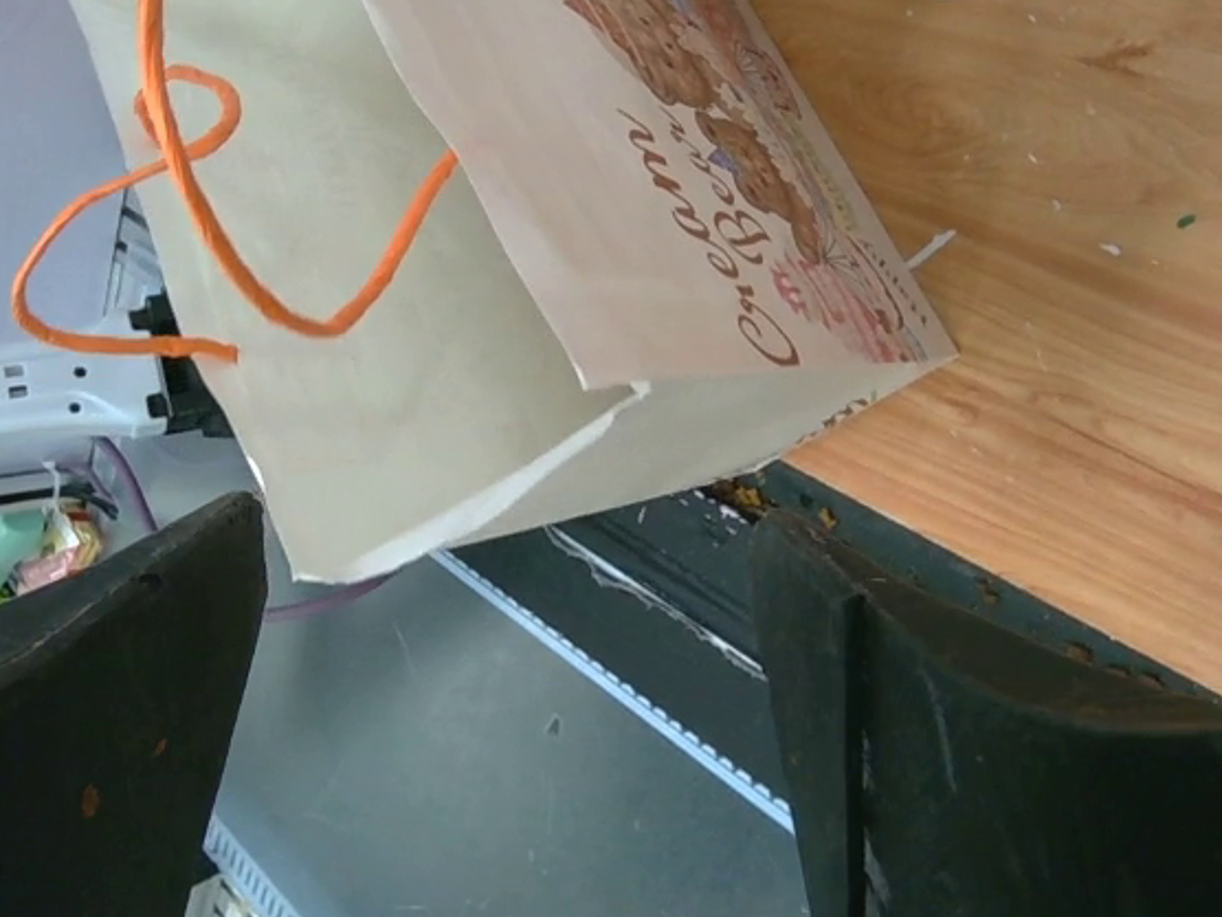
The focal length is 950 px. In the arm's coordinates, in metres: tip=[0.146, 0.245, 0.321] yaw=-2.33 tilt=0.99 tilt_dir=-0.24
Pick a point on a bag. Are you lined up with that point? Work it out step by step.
Bag: at (651, 306)
Spot straight below the gripper: (984, 402)
Error right in the picture ≈ -0.017 m
Error up in the picture ≈ 0.035 m
Picture right, in the arm's axes = (cos(yaw), sin(yaw)) = (cos(-2.33), sin(-2.33)) = (-0.688, -0.725)
Picture up, in the arm's axes = (-sin(yaw), cos(yaw)) = (0.725, -0.688)
Move = error right × picture right + error up × picture up = -0.017 × (-0.688, -0.725) + 0.035 × (0.725, -0.688) = (0.037, -0.012) m
Goal = tip + move = (0.146, 0.245) + (0.037, -0.012) = (0.183, 0.233) m
Length of the move = √(0.037² + (-0.012)²) = 0.039 m
Lined up (within 0.02 m)? 0.039 ≥ 0.02, so no
